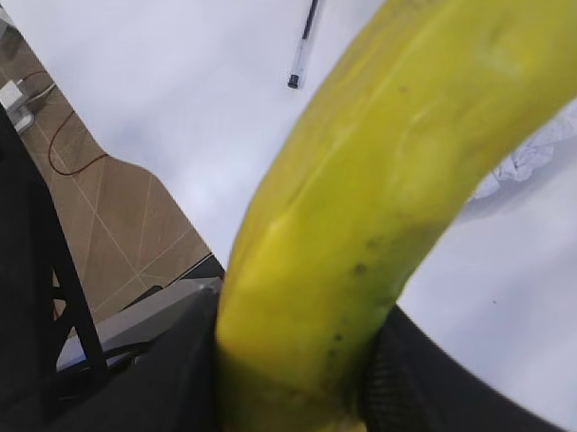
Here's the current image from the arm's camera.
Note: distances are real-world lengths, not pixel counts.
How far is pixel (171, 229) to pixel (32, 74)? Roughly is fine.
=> 70 cm
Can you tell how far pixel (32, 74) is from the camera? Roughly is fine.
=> 146 cm
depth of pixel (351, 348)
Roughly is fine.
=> 9 cm
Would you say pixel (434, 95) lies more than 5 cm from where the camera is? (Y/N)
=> Y
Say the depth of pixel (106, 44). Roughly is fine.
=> 42 cm
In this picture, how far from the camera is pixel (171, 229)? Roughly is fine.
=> 128 cm
